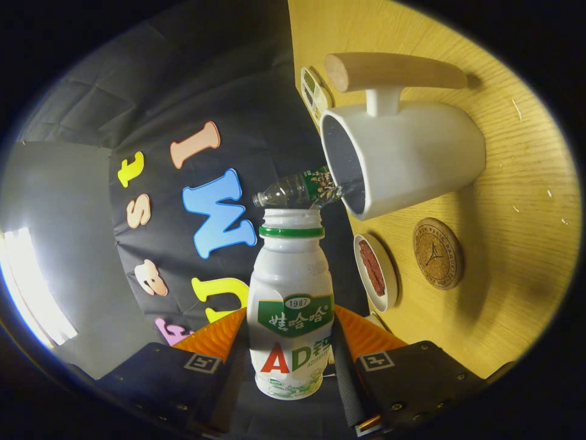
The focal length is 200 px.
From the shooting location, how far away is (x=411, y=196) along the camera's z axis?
0.303ft

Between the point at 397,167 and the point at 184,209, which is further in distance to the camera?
the point at 184,209

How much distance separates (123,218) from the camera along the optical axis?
2.571 feet

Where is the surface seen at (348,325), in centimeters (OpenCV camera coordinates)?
(3.4, 7.3, 10.3)

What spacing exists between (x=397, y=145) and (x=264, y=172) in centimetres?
68.3

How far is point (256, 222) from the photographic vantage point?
2.412 ft

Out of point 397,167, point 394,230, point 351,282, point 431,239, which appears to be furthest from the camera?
point 351,282

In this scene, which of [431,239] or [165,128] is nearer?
[431,239]

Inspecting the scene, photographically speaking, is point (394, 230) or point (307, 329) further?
point (394, 230)

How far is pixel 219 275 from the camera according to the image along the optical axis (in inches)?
29.73

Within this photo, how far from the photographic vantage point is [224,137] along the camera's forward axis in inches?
28.63

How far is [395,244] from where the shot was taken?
0.300 meters

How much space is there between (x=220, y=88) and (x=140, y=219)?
0.807m

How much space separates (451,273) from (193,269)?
86.8cm

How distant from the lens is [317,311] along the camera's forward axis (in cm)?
9.8

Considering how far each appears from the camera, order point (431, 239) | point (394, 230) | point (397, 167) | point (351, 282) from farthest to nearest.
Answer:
point (351, 282) > point (394, 230) > point (431, 239) > point (397, 167)

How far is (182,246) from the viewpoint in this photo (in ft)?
2.499

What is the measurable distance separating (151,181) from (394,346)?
103.2 cm

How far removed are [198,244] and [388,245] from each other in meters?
0.709

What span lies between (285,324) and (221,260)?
72.7 centimetres

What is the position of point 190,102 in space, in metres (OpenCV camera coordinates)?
(-0.486, -0.650, 0.704)

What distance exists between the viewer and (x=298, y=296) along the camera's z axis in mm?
96

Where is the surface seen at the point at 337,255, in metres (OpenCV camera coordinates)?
(0.160, 0.142, 0.689)
